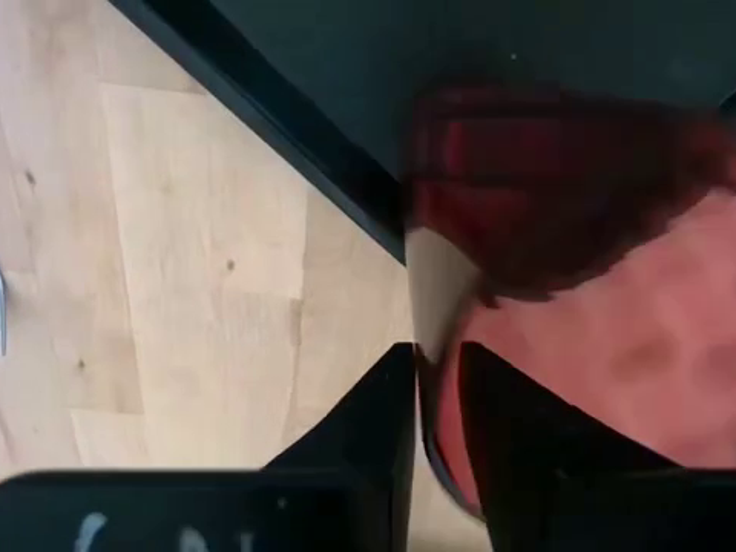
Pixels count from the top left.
Given the spot at (46,169) and the spot at (235,97), return the one closer to the camera.
A: the spot at (235,97)
B: the spot at (46,169)
Answer: A
Distance to the spot at (437,503) exceeds distance to the spot at (221,207) by how much?
A: 7.1 inches
B: 1.8 inches
C: 3.6 inches
D: 0.9 inches
Answer: C
i need the depth for the spot at (60,262)
A: 18.5 inches
B: 10.2 inches
Answer: B
